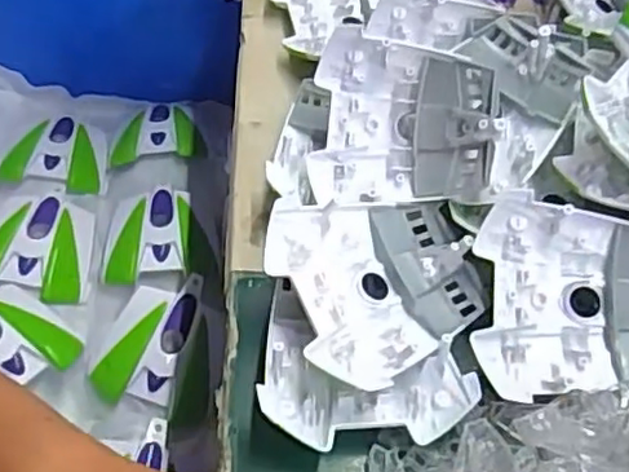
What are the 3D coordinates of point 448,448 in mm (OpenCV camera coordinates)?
(64, 100, 371)

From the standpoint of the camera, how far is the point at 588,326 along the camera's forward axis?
39.5 cm

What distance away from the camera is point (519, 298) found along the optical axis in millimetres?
395

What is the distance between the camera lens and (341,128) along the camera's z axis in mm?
436

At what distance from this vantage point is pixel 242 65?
52.3 cm

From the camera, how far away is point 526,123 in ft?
1.443

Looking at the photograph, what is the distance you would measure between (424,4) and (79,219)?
1.142 ft

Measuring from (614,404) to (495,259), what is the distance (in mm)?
88

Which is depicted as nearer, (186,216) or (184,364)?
(184,364)

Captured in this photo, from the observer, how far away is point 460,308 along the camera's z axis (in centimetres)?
40.8

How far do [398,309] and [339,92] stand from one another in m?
0.131

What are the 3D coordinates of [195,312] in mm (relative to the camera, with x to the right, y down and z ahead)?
(-90, 58, 583)

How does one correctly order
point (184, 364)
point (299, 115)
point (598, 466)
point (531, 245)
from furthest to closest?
point (184, 364)
point (299, 115)
point (531, 245)
point (598, 466)

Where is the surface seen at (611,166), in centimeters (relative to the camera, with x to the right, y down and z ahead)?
(16.6, -3.9, 43.2)

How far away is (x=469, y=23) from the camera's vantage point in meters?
0.465

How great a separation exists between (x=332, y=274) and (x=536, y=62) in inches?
7.04

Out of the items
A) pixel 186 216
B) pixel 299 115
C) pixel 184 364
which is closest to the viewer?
pixel 299 115

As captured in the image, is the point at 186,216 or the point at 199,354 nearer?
the point at 199,354

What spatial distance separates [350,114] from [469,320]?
0.434ft

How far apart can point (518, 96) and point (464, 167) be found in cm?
6.2

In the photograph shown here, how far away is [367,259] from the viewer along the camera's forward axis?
0.403m

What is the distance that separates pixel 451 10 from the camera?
1.507 ft
